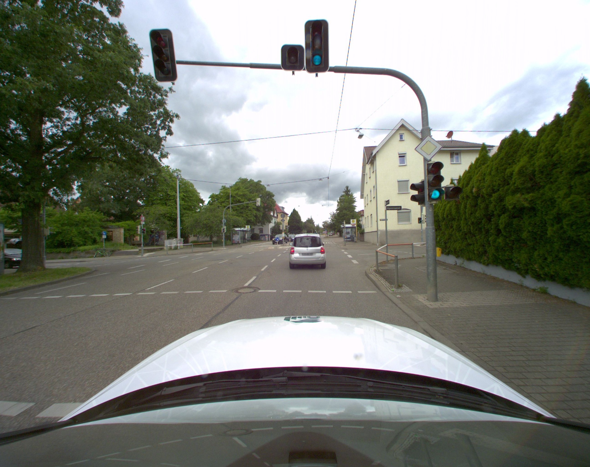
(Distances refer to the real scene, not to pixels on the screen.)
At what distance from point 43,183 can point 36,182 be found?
20 centimetres

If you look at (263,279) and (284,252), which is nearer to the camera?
(263,279)

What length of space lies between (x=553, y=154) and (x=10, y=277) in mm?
17573

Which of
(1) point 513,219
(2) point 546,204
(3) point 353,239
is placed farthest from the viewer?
(3) point 353,239

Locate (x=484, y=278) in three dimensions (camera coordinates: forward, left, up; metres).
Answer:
(6.44, -5.41, -1.32)

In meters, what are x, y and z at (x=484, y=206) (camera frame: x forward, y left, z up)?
(6.16, -5.18, 0.71)

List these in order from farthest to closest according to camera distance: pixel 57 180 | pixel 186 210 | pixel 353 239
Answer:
1. pixel 186 210
2. pixel 353 239
3. pixel 57 180

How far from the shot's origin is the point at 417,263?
1006 cm

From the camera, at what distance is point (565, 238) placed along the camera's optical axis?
12.6ft

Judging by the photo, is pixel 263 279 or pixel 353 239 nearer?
pixel 263 279

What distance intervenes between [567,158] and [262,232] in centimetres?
6090

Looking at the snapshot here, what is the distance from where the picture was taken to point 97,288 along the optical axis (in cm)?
738

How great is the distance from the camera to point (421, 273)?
7711mm

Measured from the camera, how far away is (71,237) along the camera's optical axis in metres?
25.1

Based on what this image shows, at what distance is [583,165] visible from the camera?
3.49m

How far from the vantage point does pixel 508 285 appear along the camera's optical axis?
18.1 ft

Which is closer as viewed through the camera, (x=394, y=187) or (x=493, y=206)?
(x=493, y=206)

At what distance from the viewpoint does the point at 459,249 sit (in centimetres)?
797

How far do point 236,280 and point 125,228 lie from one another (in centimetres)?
3375

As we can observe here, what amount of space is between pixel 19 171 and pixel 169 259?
10017 mm

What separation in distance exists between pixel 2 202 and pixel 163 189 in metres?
32.0

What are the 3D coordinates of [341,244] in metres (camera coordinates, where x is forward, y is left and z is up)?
(30.51, -5.87, -1.73)

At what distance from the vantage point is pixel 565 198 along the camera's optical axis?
365 cm
